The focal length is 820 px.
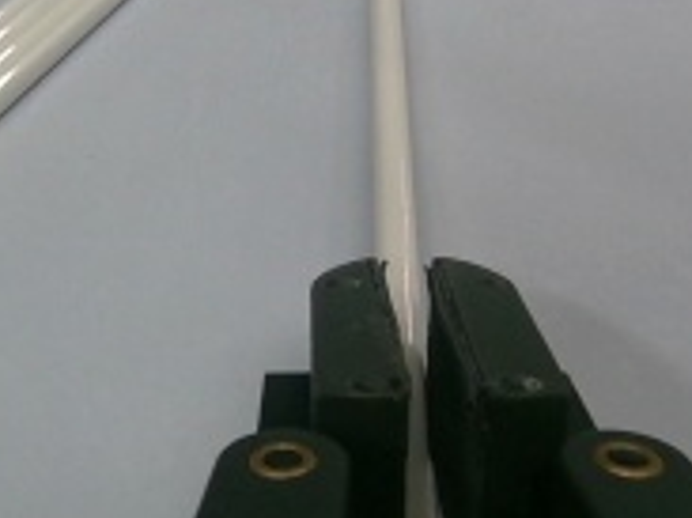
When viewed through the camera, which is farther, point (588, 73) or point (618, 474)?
point (588, 73)

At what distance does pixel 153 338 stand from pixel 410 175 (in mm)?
49

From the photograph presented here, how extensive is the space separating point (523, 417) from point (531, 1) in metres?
0.103

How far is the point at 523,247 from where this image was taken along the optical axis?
0.125 metres

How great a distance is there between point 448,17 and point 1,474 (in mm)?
109

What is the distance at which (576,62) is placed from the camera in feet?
0.469

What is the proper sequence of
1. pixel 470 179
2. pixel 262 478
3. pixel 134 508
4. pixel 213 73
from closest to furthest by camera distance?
pixel 262 478
pixel 134 508
pixel 470 179
pixel 213 73

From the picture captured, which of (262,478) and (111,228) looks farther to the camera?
(111,228)

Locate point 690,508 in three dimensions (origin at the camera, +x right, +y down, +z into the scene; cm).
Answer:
(2.6, 1.9, 6.3)

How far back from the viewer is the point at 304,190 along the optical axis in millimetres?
137

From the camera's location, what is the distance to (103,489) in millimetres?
115

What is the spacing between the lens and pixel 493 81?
0.144m

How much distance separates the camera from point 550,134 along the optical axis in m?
0.135

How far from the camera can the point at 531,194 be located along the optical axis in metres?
0.130

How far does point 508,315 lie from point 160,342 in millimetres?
61

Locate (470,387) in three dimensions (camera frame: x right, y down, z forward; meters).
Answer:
(0.012, 0.012, 0.076)

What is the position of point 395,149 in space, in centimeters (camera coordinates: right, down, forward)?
(0.8, -1.8, 13.9)

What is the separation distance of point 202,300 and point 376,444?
6.0 centimetres

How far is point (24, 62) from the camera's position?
16.3 centimetres

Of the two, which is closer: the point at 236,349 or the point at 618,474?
the point at 618,474

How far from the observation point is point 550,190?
12.9 centimetres

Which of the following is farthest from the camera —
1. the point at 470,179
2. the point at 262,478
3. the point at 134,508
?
the point at 470,179

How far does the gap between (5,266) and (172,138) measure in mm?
37
